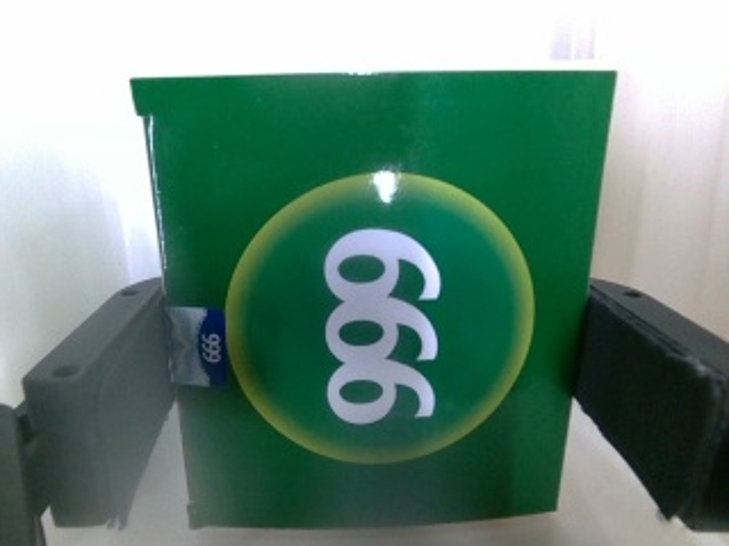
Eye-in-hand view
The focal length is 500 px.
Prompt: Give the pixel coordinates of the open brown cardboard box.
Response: I can't find the open brown cardboard box in this picture.

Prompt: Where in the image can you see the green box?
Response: (374, 331)

